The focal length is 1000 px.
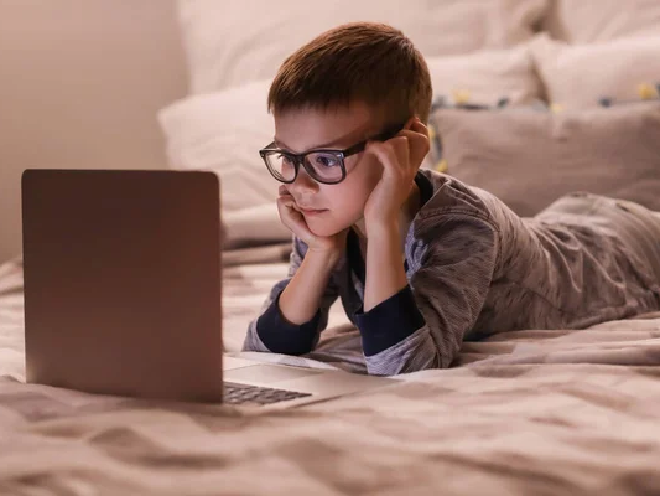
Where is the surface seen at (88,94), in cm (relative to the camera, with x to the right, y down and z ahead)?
(-71, -45, 296)

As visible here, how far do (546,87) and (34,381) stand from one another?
165 cm

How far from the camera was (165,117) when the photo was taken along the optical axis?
8.46 ft

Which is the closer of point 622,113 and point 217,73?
point 622,113

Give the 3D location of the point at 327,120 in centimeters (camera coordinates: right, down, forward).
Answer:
(0, -15, 116)

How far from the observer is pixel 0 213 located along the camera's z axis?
9.26 feet

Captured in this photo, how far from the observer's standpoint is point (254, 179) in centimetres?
226

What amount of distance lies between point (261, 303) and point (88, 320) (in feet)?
2.31

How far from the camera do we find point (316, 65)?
3.91 feet

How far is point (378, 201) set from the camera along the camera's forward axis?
1167mm

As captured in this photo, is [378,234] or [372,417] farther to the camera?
[378,234]

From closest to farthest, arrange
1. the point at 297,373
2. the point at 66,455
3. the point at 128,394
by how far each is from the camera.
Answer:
the point at 66,455 → the point at 128,394 → the point at 297,373

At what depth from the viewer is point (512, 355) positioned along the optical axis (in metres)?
1.19

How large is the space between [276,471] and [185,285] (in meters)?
0.27

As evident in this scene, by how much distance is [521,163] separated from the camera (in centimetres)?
202

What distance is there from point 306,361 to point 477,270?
239 mm

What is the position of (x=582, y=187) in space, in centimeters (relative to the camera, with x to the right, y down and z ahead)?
(51, -12, 201)

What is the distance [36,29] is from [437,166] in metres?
1.39

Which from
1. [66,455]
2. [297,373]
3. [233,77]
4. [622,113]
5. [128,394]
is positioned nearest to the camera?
[66,455]

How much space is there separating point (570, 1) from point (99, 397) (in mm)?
1962

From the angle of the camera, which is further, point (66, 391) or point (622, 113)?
point (622, 113)

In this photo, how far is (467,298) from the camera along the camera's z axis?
121 centimetres

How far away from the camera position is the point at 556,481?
2.38ft
